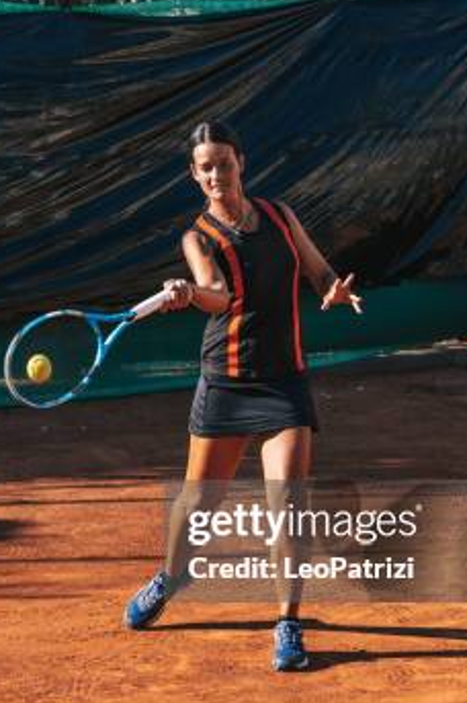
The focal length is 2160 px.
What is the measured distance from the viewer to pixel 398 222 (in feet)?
45.2

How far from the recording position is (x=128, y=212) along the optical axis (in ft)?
41.8

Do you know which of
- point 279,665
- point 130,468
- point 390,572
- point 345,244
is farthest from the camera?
point 345,244

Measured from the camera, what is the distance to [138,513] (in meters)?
9.87

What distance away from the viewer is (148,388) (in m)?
13.1

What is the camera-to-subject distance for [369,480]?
10.6 metres

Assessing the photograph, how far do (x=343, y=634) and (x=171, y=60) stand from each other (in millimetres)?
5759

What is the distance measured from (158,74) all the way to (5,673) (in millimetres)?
6113

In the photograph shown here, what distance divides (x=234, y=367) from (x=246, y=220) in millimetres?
514

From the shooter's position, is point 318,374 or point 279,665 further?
point 318,374

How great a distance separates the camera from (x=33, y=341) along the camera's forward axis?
12.5 metres

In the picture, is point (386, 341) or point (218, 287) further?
point (386, 341)

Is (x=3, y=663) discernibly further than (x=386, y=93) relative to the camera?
No

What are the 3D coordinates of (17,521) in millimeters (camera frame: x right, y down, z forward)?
(-971, 764, 9731)

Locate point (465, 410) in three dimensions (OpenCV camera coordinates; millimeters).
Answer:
(1356, 346, 12589)

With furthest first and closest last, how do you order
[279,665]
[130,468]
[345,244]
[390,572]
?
[345,244] > [130,468] > [390,572] > [279,665]

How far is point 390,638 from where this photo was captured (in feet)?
25.5

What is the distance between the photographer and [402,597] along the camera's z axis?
8.39 metres

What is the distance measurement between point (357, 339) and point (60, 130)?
2.65 metres

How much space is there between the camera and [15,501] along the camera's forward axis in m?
10.2

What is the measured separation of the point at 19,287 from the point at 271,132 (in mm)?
1925

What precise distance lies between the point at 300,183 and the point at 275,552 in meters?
6.11

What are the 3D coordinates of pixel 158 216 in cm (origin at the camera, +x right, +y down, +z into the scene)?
(-44, -80, 1282)
